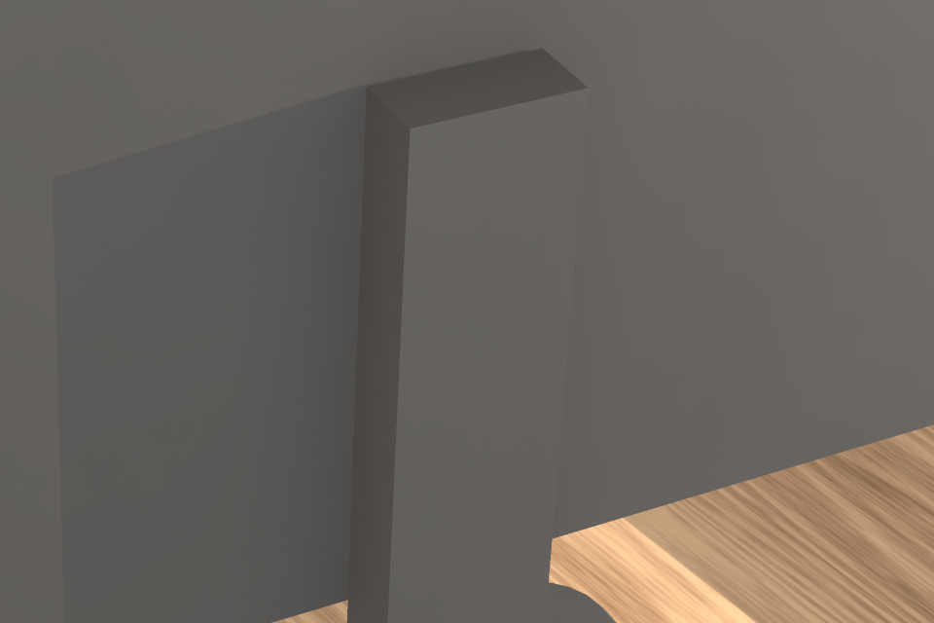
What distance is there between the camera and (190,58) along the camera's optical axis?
2.647 feet

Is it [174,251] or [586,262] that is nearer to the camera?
[174,251]

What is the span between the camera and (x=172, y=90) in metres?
0.809

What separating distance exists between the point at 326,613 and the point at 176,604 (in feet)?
0.645

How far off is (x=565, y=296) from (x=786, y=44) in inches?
4.07

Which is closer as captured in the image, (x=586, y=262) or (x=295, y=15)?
(x=295, y=15)

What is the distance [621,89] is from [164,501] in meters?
0.175

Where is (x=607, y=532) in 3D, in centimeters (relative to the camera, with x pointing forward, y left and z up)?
(114.2, -5.2, -8.1)

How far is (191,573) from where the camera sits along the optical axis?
2.948ft

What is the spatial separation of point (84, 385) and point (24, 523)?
45mm

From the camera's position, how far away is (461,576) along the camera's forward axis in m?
0.916

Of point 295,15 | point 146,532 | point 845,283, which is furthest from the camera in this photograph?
point 845,283

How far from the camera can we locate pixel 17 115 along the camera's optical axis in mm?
789

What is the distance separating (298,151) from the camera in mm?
840

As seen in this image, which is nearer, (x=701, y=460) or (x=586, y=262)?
(x=586, y=262)

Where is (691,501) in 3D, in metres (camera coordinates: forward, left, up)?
(1.161, -0.084, -0.071)

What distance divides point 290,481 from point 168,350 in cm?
6.8

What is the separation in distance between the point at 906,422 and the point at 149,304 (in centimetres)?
29.6

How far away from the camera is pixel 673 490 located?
0.983 meters

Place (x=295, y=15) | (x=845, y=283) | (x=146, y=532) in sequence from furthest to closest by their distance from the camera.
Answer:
(x=845, y=283) > (x=146, y=532) > (x=295, y=15)

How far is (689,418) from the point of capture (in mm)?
969

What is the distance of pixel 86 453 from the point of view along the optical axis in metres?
0.856

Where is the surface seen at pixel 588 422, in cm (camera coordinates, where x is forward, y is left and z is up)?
(94.8, -3.7, -3.4)
